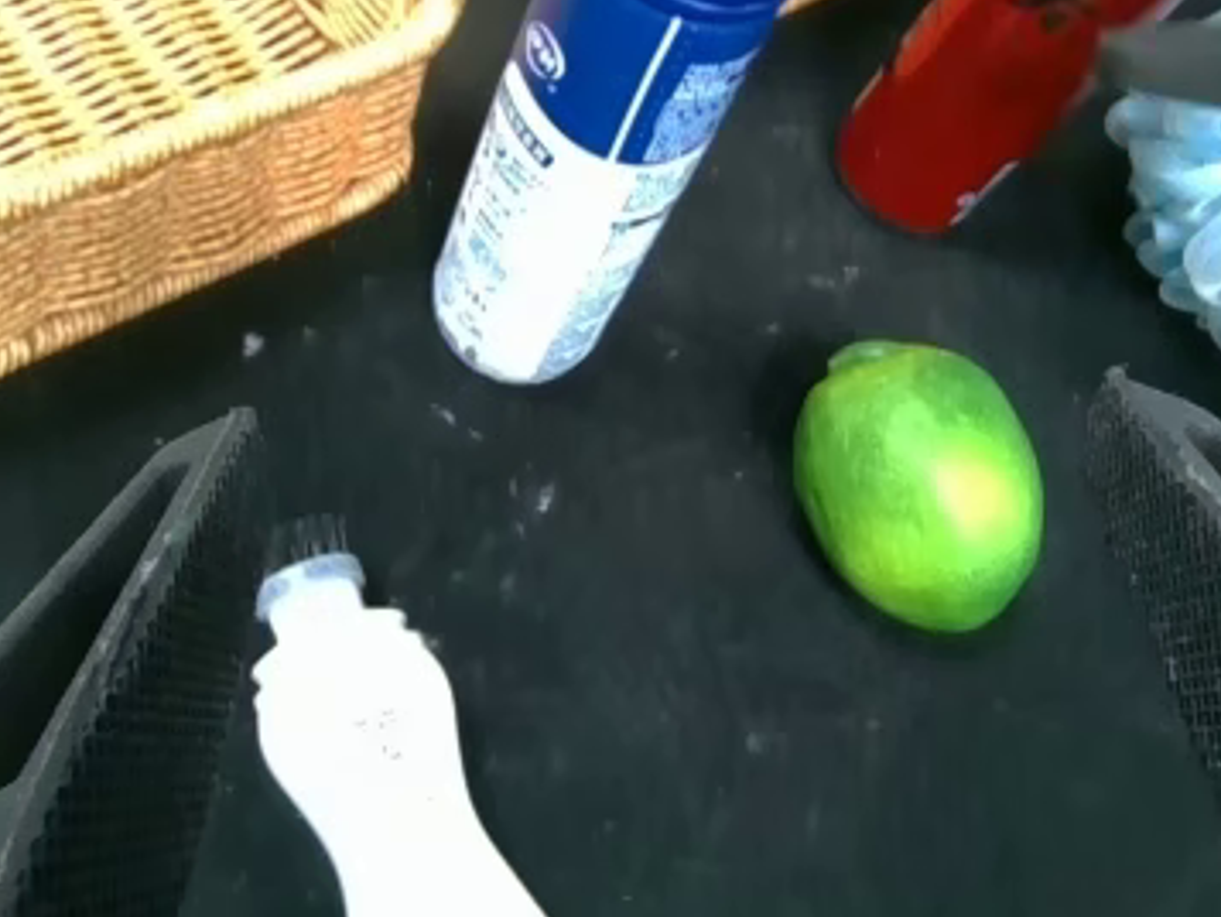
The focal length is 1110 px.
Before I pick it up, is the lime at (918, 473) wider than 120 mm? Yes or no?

No

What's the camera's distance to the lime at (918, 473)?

Approx. 11.2 in

